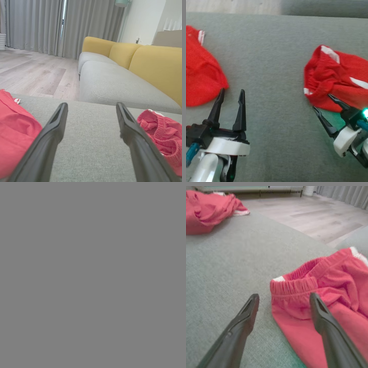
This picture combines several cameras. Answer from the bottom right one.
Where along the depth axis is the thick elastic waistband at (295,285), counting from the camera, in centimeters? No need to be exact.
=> Looks like 13 cm.
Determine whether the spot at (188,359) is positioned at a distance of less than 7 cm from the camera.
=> no
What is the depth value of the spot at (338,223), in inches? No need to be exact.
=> 67 in, roughly.
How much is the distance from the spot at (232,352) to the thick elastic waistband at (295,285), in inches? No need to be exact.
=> The distance is about 3 in.
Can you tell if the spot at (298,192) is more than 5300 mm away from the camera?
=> no
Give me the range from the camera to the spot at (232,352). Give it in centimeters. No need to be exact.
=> Depth: 6 cm.
